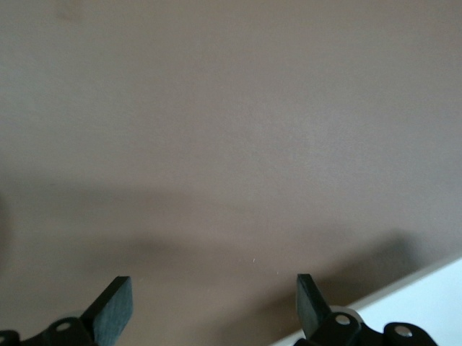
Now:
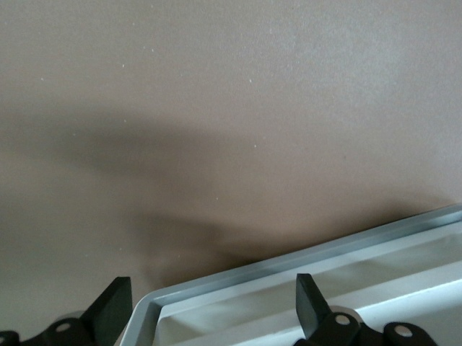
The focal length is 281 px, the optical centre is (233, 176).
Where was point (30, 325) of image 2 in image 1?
out of view
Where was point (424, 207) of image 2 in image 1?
out of view
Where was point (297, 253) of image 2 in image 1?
out of view
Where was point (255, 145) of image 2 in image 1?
out of view
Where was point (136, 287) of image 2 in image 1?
out of view
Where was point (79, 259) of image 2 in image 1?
out of view
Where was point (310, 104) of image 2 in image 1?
hidden
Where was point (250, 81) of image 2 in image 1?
hidden
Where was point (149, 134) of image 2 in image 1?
out of view
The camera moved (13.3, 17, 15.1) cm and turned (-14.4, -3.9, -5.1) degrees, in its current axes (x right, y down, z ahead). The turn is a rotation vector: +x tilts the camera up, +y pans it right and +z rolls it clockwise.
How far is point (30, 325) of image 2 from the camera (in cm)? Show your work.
In image 1: out of view, so can't triangulate
Depth by eye ≈ 24.8 cm
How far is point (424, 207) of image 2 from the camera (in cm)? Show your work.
In image 1: out of view, so can't triangulate
Depth by eye ≈ 22.3 cm
